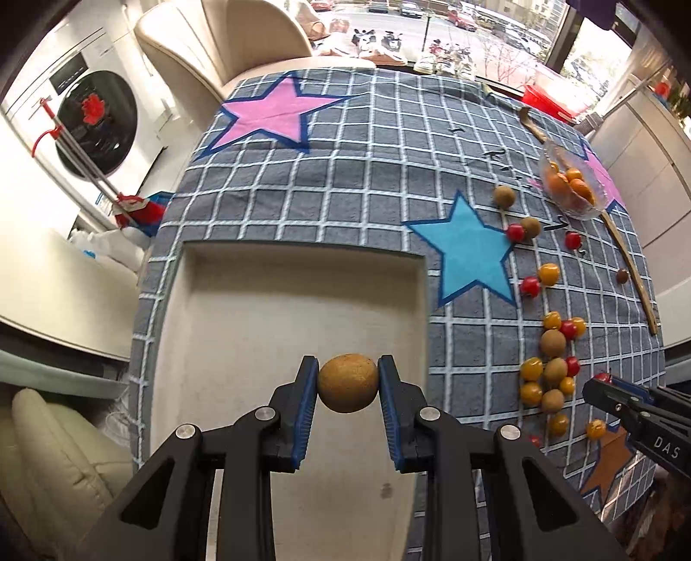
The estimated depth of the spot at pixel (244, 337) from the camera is 20.9 centimeters.
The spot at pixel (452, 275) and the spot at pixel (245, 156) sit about 27.5 centimeters from each other.
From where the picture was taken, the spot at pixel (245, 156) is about 28.0 centimeters away.
